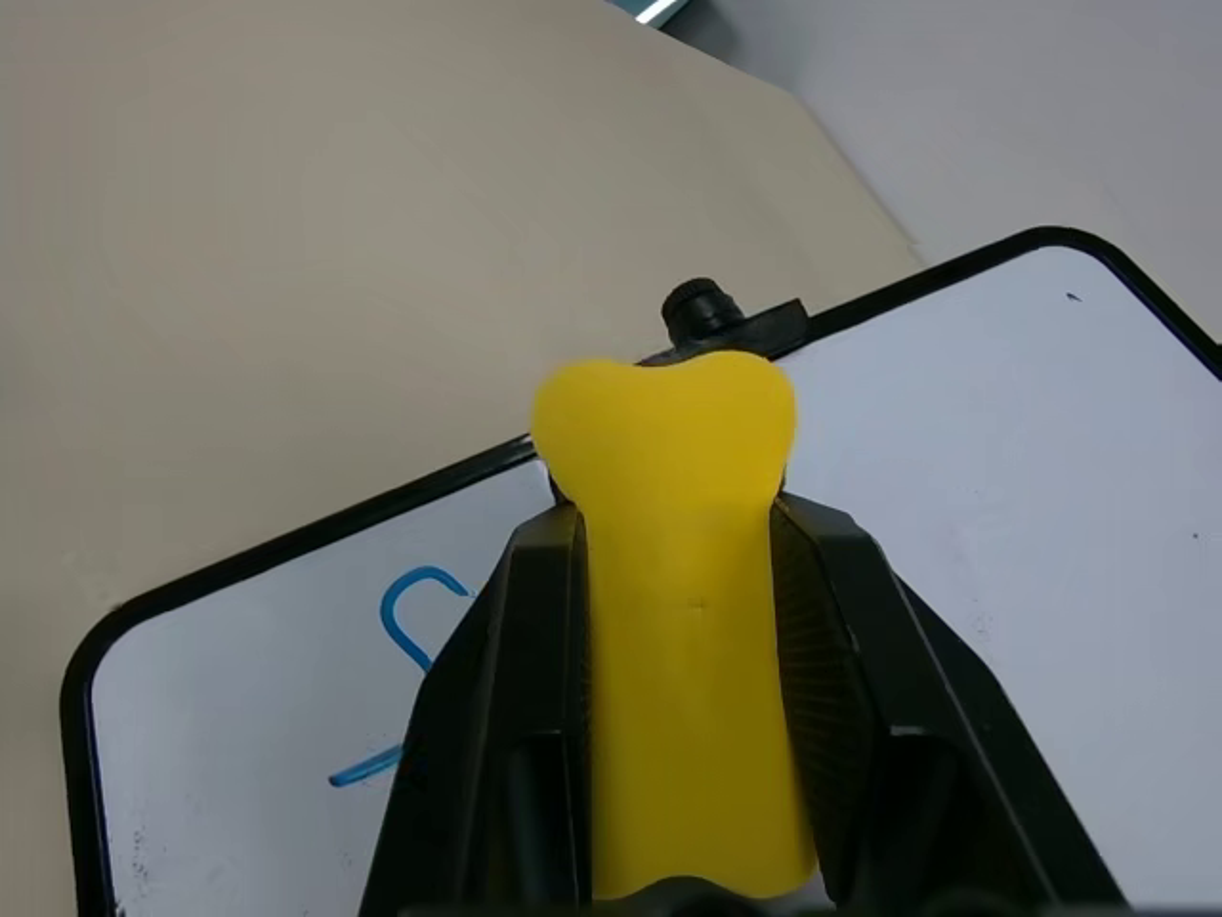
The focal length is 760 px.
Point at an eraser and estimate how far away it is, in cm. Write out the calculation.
Pixel: (676, 575)
Edges: (661, 365), (687, 874)
Size in pixels = √((687 − 661)² + (874 − 365)²) = 510 px
Actual size ≈ 6.1 cm
Depth = focal length × actual size ÷ size in pixels = 760 × 6.1 ÷ 510 = 9.1 cm
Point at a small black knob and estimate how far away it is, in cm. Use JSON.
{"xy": [701, 306], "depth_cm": 13.1}
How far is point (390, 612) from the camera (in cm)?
11.3
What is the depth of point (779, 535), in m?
0.09
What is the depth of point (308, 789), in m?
0.10
